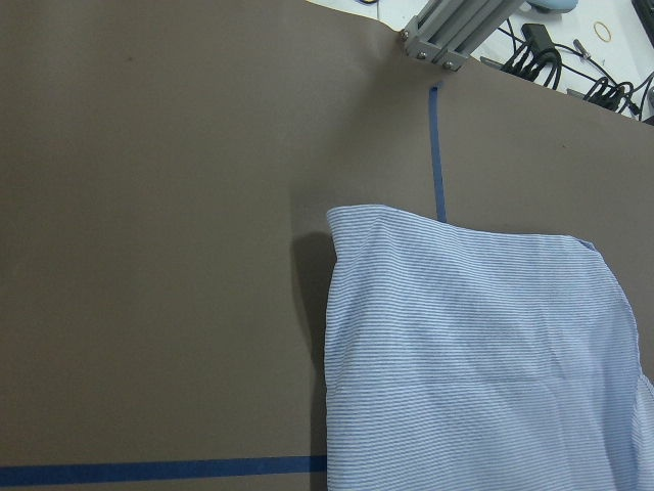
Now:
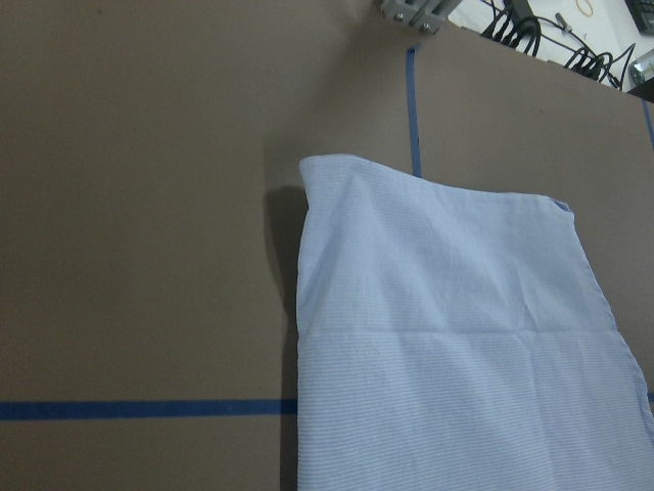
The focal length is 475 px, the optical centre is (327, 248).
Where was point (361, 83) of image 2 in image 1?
[385, 124]
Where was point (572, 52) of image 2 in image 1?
[593, 82]
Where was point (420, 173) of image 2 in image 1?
[444, 215]
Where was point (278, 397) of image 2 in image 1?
[307, 454]
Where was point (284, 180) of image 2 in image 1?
[311, 226]
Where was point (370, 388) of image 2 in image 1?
[399, 444]
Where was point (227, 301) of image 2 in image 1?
[254, 355]
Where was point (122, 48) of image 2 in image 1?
[149, 97]
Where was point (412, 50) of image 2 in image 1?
[435, 88]
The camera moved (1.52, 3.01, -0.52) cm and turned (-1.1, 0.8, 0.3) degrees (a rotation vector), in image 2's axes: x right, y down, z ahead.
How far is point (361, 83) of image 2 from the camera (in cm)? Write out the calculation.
In image 1: (385, 124)
Lens distortion: small
With the camera's turn undone = (385, 124) rotated by (1.1, -0.8, -0.3) degrees = (378, 114)
Disparity in y = 114 - 83 = 31 px
Pixels from centre = 114 - 248 = -134 px
Depth = (focal length * move down - pixels from centre * move ahead) / disparity = (475 * 3.01 - (-134) * (-0.52)) / 31 = (1429.75 - 69.68) / 31 = 1360.07 / 31 = 43.9 cm
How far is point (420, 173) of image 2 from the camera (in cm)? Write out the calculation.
In image 1: (444, 215)
Lens distortion: small
With the camera's turn undone = (444, 215) rotated by (1.1, -0.8, -0.3) degrees = (437, 205)
Disparity in y = 205 - 173 = 32 px
Pixels from centre = 205 - 248 = -43 px
Depth = (focal length * move down - pixels from centre * move ahead) / disparity = (475 * 3.01 - (-43) * (-0.52)) / 32 = (1429.75 - 22.36) / 32 = 1407.39 / 32 = 44.0 cm
